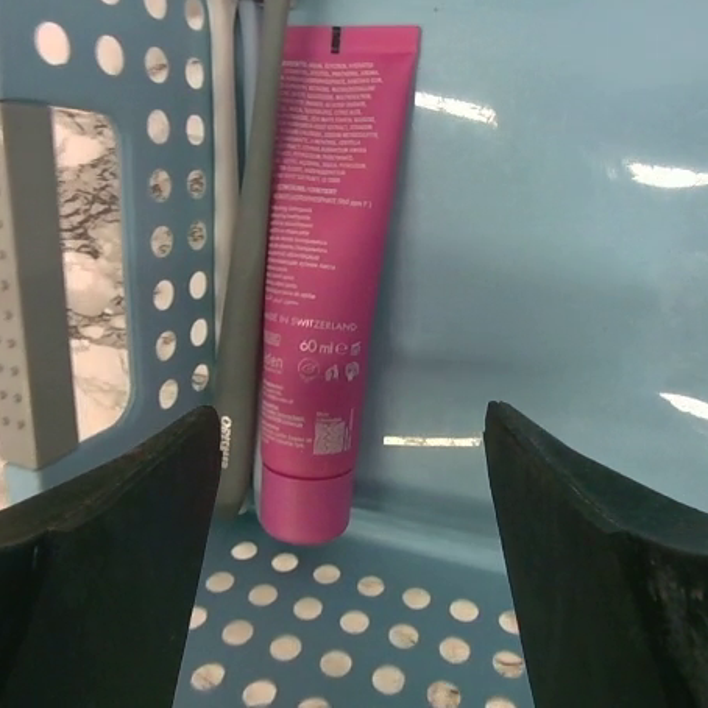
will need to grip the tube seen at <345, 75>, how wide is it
3.2 cm

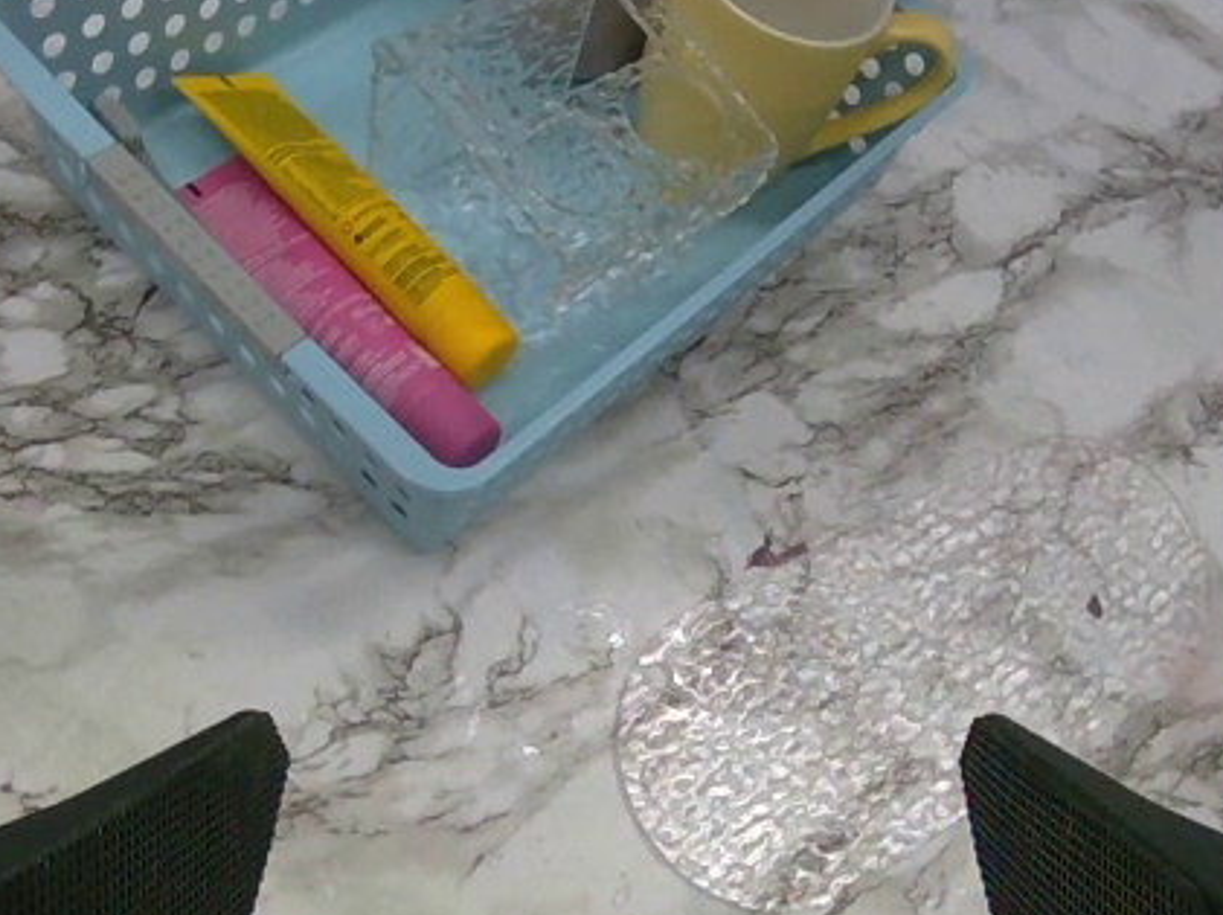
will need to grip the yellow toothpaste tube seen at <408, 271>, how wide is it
2.8 cm

